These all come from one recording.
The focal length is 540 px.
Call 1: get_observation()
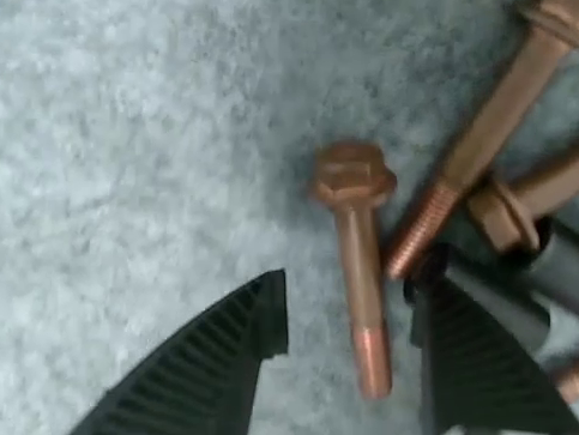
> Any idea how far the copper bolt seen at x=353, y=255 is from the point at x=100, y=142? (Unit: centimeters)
Roughly 6.6 centimetres in a straight line.
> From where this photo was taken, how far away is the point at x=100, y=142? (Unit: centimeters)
The point at x=100, y=142 sits about 13.1 centimetres away.
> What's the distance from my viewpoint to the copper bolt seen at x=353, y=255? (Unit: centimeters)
I'd say 13.1 centimetres.
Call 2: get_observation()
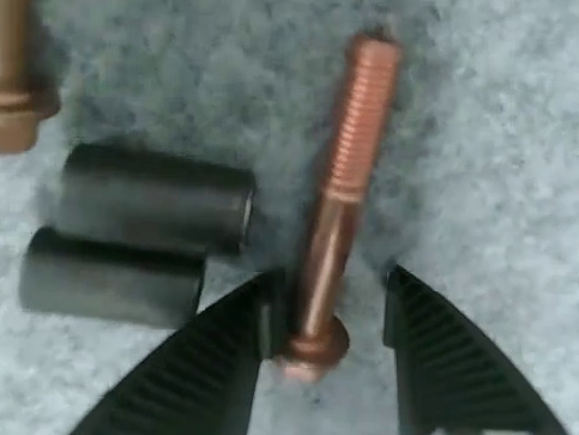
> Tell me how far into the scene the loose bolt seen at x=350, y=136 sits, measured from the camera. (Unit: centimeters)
Close to 10.0 centimetres.
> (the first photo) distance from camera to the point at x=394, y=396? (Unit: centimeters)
It's 16.2 centimetres away.
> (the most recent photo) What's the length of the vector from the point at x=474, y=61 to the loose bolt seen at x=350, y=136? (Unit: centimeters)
Close to 2.8 centimetres.
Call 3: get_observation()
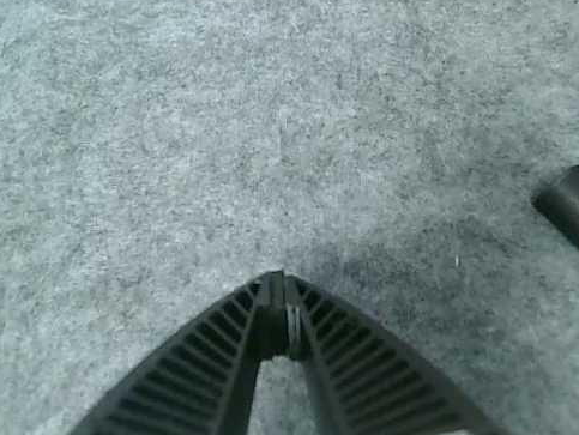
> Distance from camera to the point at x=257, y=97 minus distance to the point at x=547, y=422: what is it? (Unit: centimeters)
Estimated 4.6 centimetres.
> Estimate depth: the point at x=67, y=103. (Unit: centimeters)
Depth: 20.1 centimetres.
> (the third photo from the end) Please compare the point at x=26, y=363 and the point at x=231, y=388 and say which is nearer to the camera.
That's the point at x=231, y=388.
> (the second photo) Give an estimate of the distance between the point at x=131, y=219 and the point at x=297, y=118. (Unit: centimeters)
Approximately 3.7 centimetres.
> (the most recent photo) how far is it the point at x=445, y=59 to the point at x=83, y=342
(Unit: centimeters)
The distance is about 15.5 centimetres.
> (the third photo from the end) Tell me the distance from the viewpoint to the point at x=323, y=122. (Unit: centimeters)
The depth is 12.7 centimetres.
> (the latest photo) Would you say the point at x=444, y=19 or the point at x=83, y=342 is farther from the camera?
Looks like the point at x=444, y=19.
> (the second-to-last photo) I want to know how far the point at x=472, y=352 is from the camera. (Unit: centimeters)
9.7 centimetres.
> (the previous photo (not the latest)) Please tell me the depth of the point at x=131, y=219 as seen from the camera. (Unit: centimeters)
Depth: 10.0 centimetres.
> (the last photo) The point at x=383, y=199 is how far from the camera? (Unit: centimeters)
17.7 centimetres from the camera.
